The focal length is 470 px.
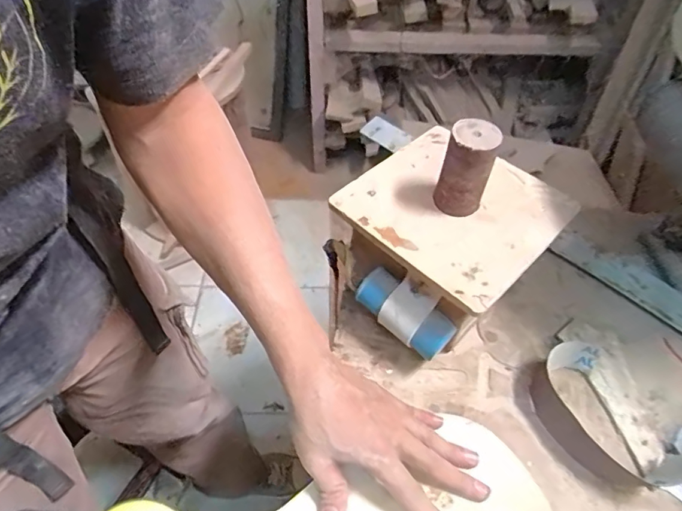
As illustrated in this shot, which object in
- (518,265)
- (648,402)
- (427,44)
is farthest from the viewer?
(427,44)

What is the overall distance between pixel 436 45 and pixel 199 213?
4.276ft

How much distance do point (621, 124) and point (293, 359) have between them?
1.27 metres

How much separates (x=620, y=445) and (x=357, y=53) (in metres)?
1.26

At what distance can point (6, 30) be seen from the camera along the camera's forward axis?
0.671ft

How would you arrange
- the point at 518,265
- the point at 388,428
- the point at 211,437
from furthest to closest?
the point at 211,437, the point at 518,265, the point at 388,428

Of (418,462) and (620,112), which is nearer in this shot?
(418,462)

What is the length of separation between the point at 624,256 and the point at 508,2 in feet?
3.31

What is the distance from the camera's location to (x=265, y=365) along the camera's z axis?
4.271 ft

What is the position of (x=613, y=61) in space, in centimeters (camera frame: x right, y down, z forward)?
(73.2, -52.2, 124.2)

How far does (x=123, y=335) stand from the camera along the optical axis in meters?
0.50

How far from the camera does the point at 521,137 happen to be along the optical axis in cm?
168.0

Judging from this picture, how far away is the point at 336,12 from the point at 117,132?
3.844 feet

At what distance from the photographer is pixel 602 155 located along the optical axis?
138.1cm

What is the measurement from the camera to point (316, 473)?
0.37 metres

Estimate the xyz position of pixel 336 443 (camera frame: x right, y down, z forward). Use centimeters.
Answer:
(-0.3, 14.6, 36.4)

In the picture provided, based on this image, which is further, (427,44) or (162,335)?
(427,44)

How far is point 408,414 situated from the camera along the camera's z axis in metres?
0.41

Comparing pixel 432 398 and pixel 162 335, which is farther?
pixel 162 335

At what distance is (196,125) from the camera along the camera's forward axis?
332 millimetres

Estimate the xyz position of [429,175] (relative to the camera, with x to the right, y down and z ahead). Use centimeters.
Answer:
(10.1, -9.2, 53.1)

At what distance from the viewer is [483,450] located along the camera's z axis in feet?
1.38

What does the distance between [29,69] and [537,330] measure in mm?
542
